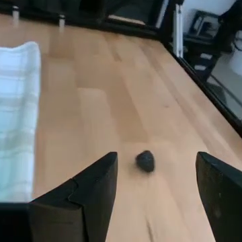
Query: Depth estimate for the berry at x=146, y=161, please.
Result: The depth is 0.268 m.
